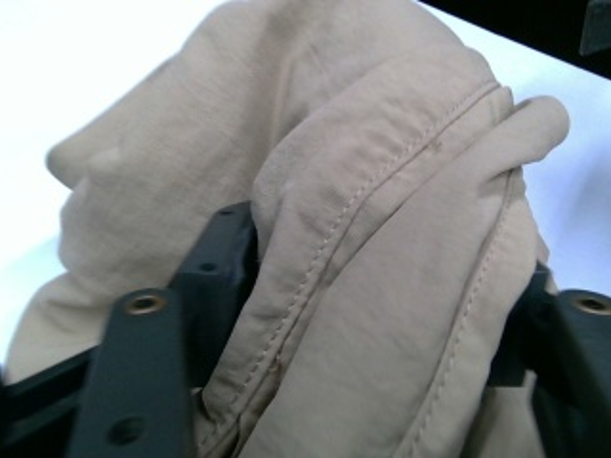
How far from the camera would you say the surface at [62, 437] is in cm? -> 6.4
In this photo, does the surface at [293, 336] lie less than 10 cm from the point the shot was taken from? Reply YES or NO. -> YES
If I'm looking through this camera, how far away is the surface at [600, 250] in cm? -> 21.8
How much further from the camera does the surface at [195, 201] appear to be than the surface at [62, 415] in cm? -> 3.9
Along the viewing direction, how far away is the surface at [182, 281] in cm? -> 7.9
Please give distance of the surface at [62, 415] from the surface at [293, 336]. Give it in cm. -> 3.7
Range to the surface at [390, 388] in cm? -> 6.4
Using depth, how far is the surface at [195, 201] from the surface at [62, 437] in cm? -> 5.6
